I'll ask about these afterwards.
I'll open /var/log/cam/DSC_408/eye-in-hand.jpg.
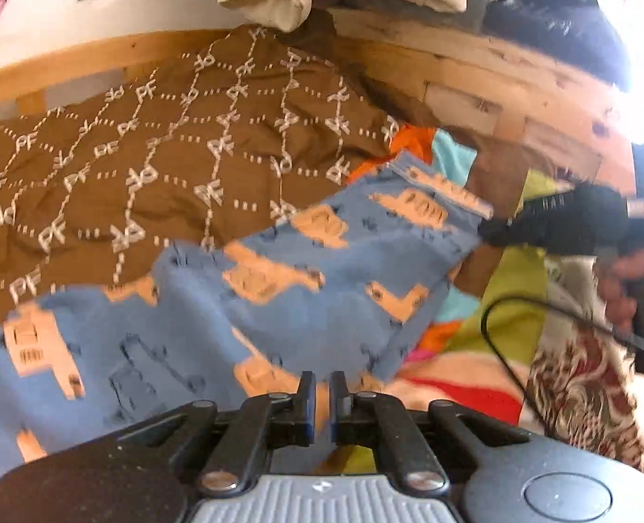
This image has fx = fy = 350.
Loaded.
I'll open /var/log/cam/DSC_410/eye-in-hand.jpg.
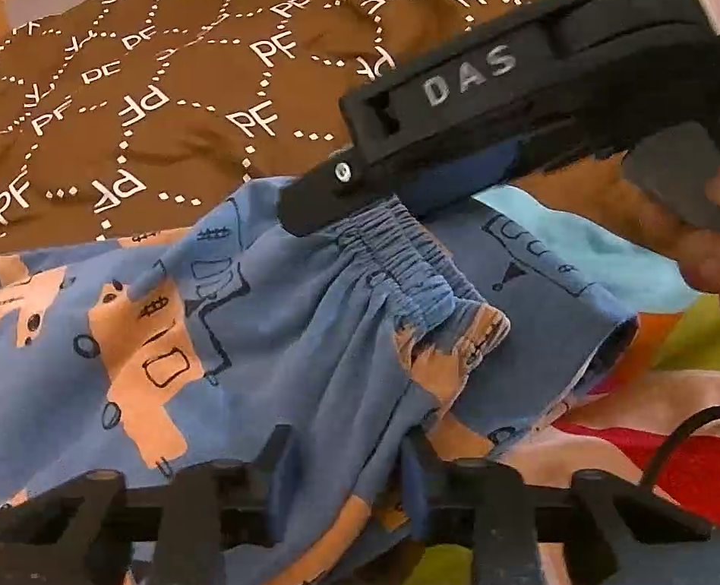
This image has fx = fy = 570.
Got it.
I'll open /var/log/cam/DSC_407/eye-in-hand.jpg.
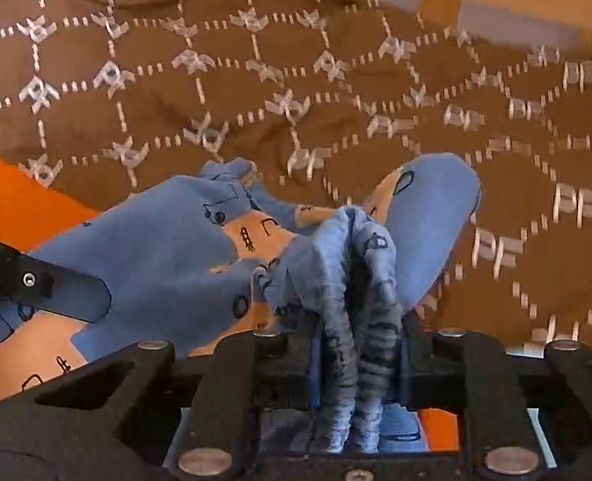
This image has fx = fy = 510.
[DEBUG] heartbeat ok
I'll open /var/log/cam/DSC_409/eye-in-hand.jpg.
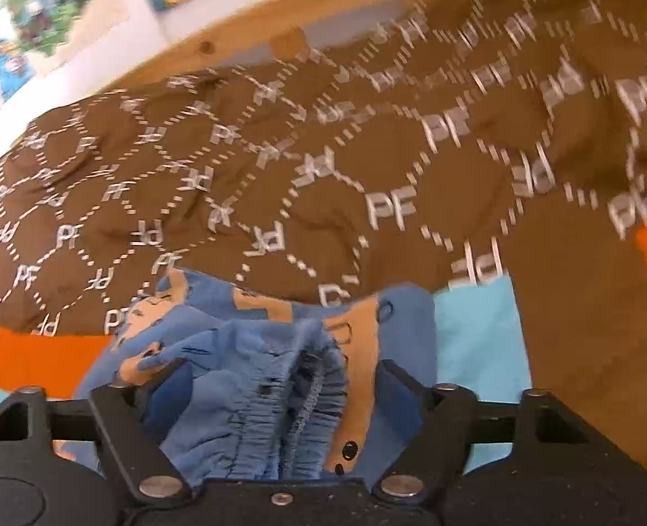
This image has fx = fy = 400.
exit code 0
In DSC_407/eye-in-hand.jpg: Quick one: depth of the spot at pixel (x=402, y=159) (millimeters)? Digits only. 371
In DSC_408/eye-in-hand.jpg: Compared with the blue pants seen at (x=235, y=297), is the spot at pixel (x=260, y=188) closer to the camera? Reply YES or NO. NO
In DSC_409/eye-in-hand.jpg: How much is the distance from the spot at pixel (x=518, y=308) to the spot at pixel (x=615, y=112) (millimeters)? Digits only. 127
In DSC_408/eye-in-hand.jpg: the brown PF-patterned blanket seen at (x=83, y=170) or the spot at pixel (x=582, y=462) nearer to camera spot at pixel (x=582, y=462)
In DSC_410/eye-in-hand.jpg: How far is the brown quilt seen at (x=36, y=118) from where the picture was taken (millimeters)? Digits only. 330
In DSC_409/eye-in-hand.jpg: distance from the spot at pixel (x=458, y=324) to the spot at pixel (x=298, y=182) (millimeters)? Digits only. 164
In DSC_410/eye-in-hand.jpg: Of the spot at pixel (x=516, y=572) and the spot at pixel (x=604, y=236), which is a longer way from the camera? spot at pixel (x=604, y=236)
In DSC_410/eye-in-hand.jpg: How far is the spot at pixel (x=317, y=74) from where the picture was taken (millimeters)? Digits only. 346
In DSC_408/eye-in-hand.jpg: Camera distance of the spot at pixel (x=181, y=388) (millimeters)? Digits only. 181
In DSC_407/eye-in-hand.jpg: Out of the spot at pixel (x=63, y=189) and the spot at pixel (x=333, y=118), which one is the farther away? spot at pixel (x=333, y=118)
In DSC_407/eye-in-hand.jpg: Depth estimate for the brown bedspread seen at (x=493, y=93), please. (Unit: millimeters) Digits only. 472
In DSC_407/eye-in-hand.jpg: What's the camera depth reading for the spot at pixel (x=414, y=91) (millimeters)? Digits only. 489
